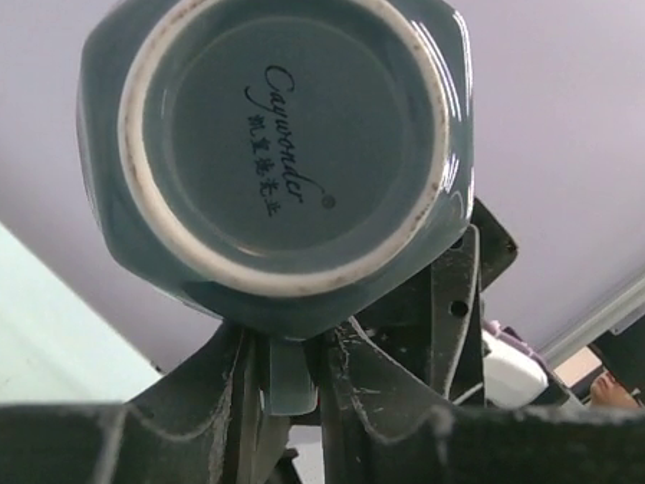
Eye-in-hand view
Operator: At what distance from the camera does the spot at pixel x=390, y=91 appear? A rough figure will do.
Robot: Approx. 0.09 metres
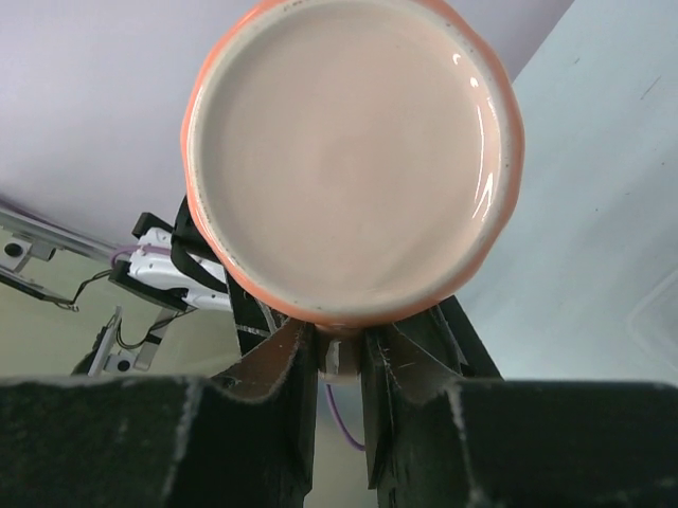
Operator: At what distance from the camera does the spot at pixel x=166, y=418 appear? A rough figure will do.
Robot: Approx. 0.03 metres
